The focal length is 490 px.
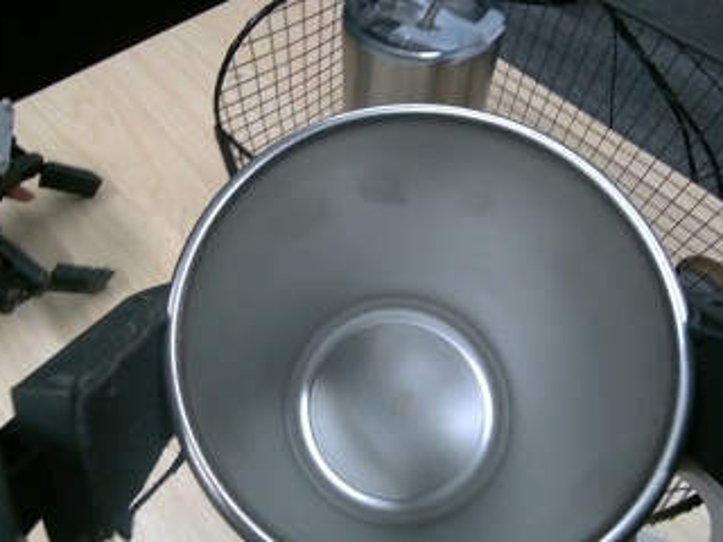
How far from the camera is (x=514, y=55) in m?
1.47

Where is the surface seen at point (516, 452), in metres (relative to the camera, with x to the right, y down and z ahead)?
(0.032, 0.037, 0.100)

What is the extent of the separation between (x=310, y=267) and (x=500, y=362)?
48mm

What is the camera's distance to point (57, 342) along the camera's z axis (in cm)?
35.4

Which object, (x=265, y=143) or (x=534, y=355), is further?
(x=265, y=143)

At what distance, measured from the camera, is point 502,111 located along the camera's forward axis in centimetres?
47.0

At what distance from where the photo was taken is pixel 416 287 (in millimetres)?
119

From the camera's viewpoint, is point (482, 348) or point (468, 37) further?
point (468, 37)

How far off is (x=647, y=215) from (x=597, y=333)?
1.246 feet

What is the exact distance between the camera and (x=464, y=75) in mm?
245

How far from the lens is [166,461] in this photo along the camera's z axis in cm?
31.5

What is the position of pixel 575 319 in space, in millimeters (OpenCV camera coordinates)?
(42, 10, 96)

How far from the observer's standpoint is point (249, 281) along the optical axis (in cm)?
9.7

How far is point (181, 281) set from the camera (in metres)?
0.08

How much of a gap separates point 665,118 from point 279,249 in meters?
1.59

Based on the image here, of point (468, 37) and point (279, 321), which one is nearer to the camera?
point (279, 321)

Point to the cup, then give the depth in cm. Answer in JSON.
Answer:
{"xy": [425, 328], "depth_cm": 12.0}

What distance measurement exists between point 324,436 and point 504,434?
4.0 cm
